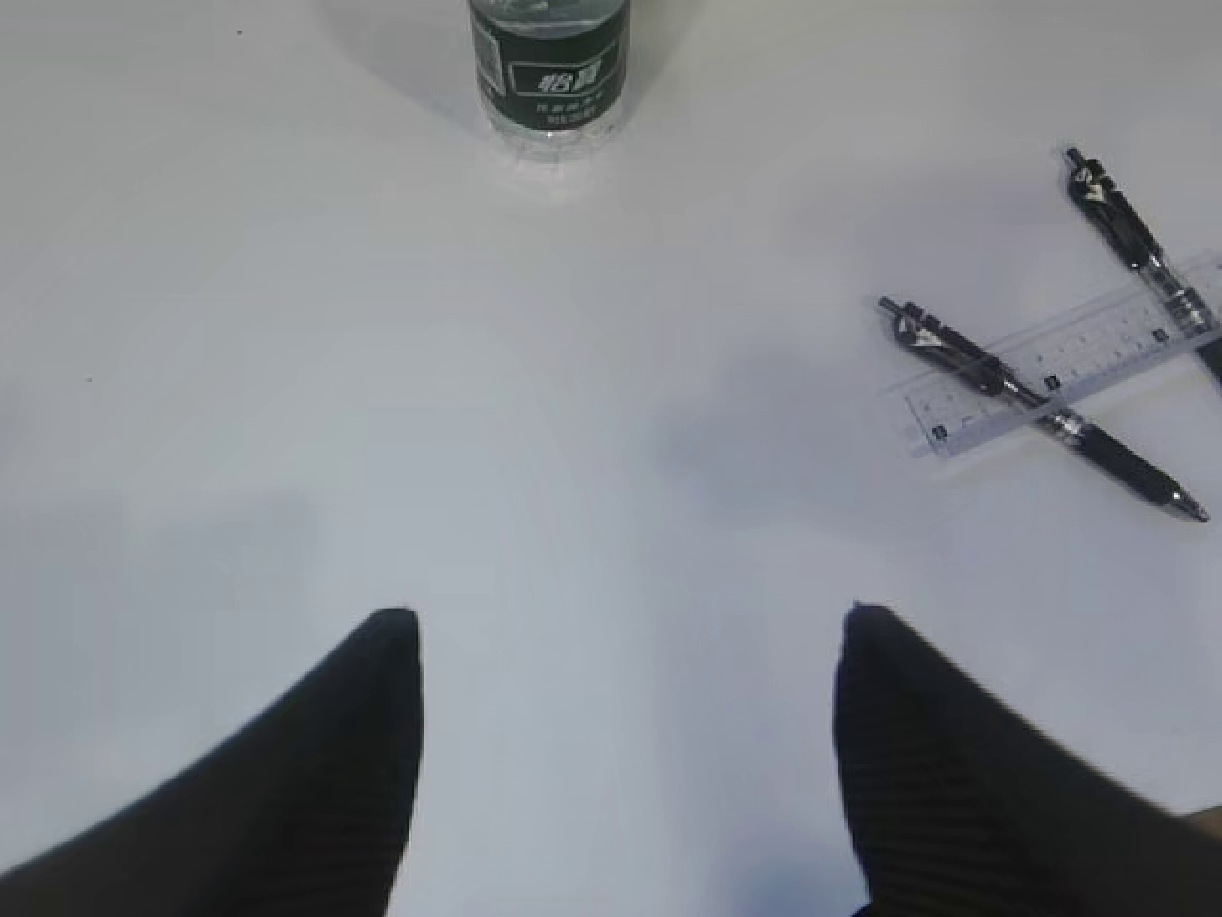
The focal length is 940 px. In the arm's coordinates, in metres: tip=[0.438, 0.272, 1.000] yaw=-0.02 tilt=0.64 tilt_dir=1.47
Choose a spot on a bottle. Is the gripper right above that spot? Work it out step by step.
Bottle: pixel (548, 56)
Spot straight below the gripper: (583, 685)
Gap right in the picture ≈ -0.017 m
Gap up in the picture ≈ 0.210 m
Picture right, in the arm's axes = (cos(yaw), sin(yaw)) = (cos(-0.02), sin(-0.02)) = (1.000, -0.020)
Picture up, in the arm's axes = (-sin(yaw), cos(yaw)) = (0.020, 1.000)
Move = gap right × picture right + gap up × picture up = -0.017 × (1.000, -0.020) + 0.210 × (0.020, 1.000) = (-0.013, 0.210) m
Goal = tip + move = (0.438, 0.272) + (-0.013, 0.210) = (0.425, 0.482) m
Length of the move = √((-0.013)² + 0.210²) = 0.210 m
Lined up (within 0.02 m)? 0.210 ≥ 0.02, so no
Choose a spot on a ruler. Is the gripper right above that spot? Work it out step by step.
Ruler: pixel (1117, 335)
Spot straight below the gripper: (583, 685)
Gap right in the picture ≈ 0.215 m
Gap up in the picture ≈ 0.140 m
Picture right, in the arm's axes = (cos(yaw), sin(yaw)) = (cos(-0.02), sin(-0.02)) = (1.000, -0.020)
Picture up, in the arm's axes = (-sin(yaw), cos(yaw)) = (0.020, 1.000)
Move = gap right × picture right + gap up × picture up = 0.215 × (1.000, -0.020) + 0.140 × (0.020, 1.000) = (0.218, 0.136) m
Goal = tip + move = (0.438, 0.272) + (0.218, 0.136) = (0.656, 0.408) m
Length of the move = √(0.218² + 0.136²) = 0.257 m
Lined up (within 0.02 m)? 0.257 ≥ 0.02, so no
